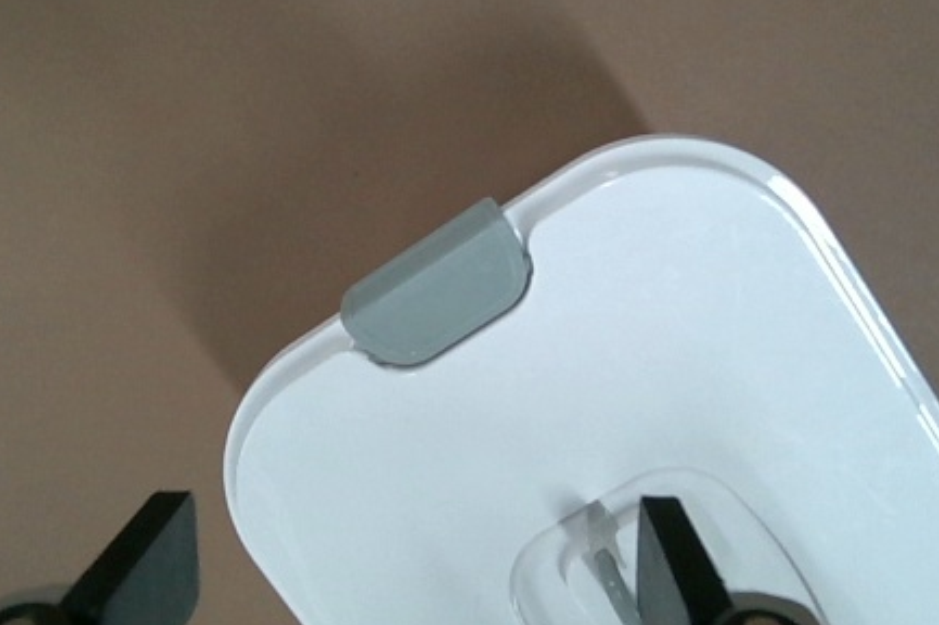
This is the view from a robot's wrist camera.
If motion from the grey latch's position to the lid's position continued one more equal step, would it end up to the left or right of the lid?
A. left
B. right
B
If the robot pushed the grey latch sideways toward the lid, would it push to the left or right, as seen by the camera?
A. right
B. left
A
